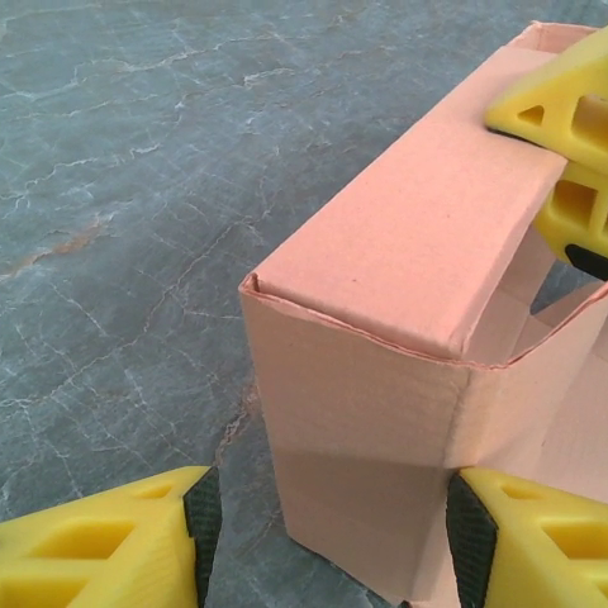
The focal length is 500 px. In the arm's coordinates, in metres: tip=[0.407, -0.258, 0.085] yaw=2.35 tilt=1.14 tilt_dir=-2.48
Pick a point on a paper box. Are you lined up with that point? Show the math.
Paper box: at (407, 366)
Going straight down, the gripper lands at: (278, 567)
Gap right in the picture ≈ 0.004 m
Gap up in the picture ≈ 0.010 m
Picture right, in the arm's axes = (cos(yaw), sin(yaw)) = (cos(2.35), sin(2.35)) = (-0.703, 0.711)
Picture up, in the arm's axes = (-sin(yaw), cos(yaw)) = (-0.711, -0.703)
Move = gap right × picture right + gap up × picture up = 0.004 × (-0.703, 0.711) + 0.010 × (-0.711, -0.703) = (-0.010, -0.004) m
New position = tip + move = (0.407, -0.258) + (-0.010, -0.004) = (0.397, -0.262) m
Distance to move = √((-0.010)² + (-0.004)²) = 0.011 m
Lined up (within 0.02 m)? 0.011 < 0.02, so yes
